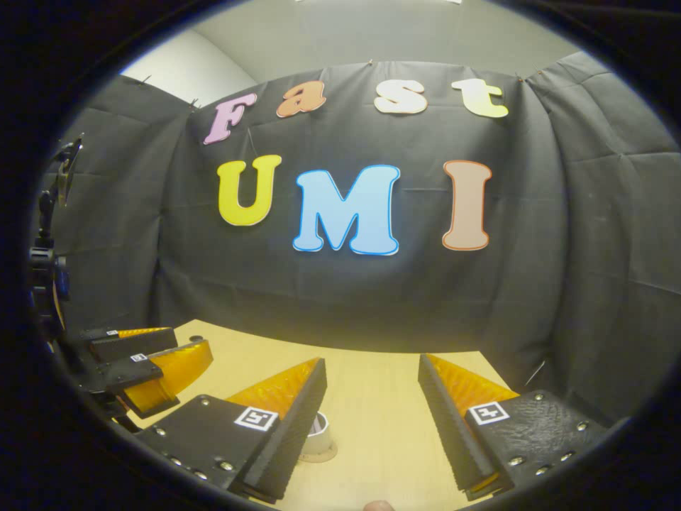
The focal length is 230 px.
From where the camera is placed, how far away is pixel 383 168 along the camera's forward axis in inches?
25.06

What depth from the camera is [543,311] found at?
1.648 feet

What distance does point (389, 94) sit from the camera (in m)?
0.62

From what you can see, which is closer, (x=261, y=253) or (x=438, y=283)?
(x=438, y=283)

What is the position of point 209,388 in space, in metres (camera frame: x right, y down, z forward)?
(-0.351, 0.372, 0.412)

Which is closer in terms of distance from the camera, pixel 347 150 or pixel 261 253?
pixel 347 150

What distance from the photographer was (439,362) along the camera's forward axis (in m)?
0.12

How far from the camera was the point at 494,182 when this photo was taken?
541 millimetres

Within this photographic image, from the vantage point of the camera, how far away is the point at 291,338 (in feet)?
2.65

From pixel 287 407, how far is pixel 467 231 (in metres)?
0.64

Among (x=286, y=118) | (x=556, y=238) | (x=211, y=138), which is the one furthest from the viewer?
(x=211, y=138)

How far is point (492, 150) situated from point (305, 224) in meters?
0.68

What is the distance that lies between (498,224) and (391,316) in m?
0.46

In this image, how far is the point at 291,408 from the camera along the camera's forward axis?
8.0 cm

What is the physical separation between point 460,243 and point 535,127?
0.64 metres

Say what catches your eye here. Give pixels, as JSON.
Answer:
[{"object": "round tan coaster", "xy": [320, 456]}]

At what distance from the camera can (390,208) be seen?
63.6cm

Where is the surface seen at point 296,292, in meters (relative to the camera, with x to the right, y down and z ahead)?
(-0.154, 0.146, 0.782)
